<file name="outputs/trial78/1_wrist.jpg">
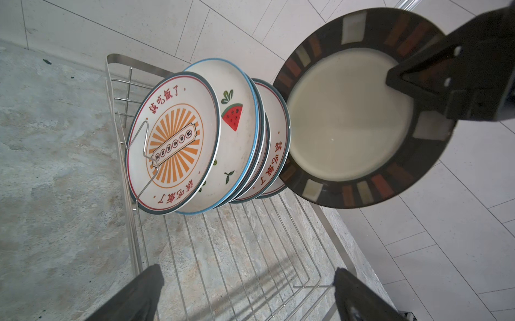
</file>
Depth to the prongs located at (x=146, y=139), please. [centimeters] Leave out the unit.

27.0

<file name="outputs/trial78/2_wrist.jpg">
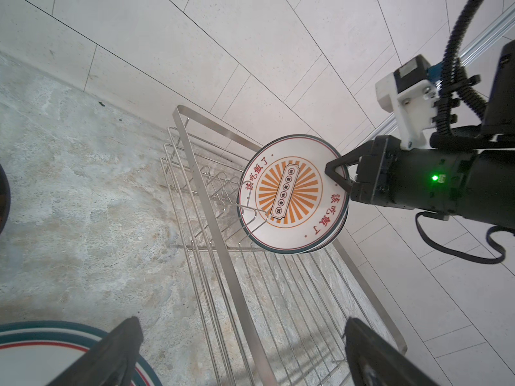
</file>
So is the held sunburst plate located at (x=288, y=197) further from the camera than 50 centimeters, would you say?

No

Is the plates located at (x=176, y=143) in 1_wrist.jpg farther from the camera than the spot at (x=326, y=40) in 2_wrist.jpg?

No

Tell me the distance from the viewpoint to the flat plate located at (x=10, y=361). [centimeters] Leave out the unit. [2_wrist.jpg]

11.5

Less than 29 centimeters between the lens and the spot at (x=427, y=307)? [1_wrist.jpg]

No

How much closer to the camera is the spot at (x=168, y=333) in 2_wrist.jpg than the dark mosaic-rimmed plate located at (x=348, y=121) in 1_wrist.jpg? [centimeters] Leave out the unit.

3.8

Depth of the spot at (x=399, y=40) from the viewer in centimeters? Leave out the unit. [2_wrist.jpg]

59.7

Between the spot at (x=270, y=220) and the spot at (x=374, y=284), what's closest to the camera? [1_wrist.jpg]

spot at (x=270, y=220)

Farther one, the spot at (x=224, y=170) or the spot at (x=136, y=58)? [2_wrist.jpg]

spot at (x=224, y=170)

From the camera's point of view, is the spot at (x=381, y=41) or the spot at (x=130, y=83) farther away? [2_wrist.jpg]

spot at (x=381, y=41)

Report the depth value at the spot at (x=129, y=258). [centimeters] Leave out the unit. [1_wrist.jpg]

21.8

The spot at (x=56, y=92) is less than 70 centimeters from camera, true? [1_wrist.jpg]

Yes

